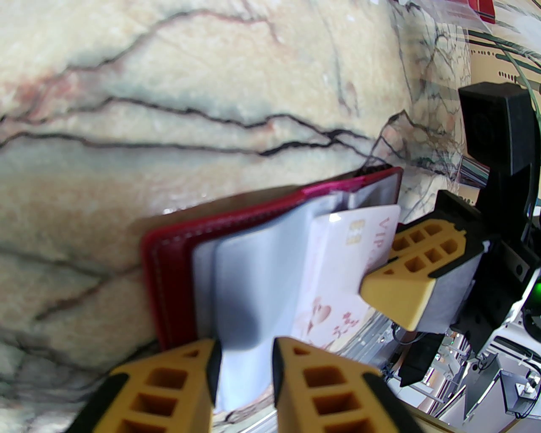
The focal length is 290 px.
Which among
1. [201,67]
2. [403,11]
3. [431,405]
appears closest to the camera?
[201,67]

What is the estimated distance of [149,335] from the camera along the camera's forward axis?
77 mm

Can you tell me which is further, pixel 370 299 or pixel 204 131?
pixel 370 299

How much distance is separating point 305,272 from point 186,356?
56 mm

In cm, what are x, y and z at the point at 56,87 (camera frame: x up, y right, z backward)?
(2.4, -3.7, -4.2)

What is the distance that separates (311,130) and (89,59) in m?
0.074

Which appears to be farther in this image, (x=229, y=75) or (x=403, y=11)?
(x=403, y=11)

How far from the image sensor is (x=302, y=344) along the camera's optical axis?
0.079 meters

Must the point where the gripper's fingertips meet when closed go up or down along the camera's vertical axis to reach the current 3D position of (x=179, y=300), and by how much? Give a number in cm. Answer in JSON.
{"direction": "up", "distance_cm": 2.0}

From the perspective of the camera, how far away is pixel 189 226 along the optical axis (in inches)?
2.77

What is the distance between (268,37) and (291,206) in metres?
0.054

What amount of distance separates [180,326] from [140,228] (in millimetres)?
33

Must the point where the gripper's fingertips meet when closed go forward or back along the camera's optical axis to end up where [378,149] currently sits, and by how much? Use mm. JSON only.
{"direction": "forward", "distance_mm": 43}

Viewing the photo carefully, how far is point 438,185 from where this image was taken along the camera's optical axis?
283 mm

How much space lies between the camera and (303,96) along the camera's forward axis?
87 millimetres

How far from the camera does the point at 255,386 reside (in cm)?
11.0

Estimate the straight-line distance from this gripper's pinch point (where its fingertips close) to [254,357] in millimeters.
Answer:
17

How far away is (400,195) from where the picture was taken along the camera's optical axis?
0.587 ft

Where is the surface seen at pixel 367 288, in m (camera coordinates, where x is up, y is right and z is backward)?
(-0.041, 0.062, -0.129)

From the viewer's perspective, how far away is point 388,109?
0.429 feet

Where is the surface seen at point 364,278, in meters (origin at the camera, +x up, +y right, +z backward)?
(-0.036, 0.061, -0.132)

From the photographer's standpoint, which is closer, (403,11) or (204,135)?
(204,135)

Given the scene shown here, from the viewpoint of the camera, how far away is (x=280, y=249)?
0.089 meters

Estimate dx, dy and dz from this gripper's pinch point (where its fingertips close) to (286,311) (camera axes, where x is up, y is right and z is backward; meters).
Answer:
(0.005, 0.021, -0.013)

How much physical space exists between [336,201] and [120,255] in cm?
8.0

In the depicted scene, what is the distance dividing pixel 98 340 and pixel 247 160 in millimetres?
68

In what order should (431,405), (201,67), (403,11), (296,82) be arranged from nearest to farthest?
(201,67)
(296,82)
(403,11)
(431,405)
